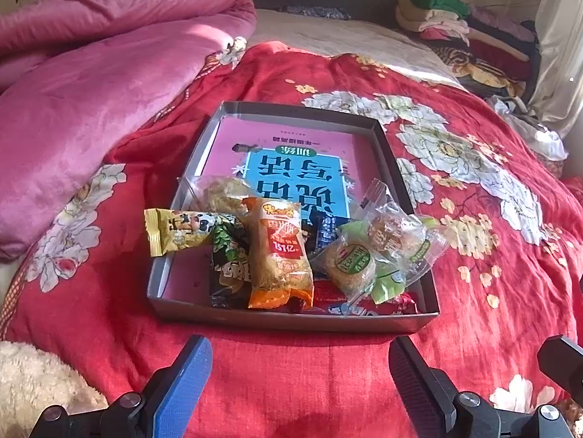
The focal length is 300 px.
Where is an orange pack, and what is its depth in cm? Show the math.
Position in the image: (277, 255)
Edge pixels: (250, 254), (305, 252)
Size in the image = sqrt((305 - 250)**2 + (254 - 252)**2) = 55 px
Actual size ~ 3.8 cm
Depth = focal length * actual size / size in the image = 300 * 3.8 / 55 = 20.7 cm
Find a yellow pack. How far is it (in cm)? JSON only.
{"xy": [174, 233], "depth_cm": 20.7}
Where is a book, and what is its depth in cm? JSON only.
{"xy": [294, 161], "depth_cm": 34.0}
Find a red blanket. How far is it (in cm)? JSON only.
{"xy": [502, 269], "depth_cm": 28.9}
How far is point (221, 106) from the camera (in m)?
0.353
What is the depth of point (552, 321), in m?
0.247
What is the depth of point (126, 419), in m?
0.062
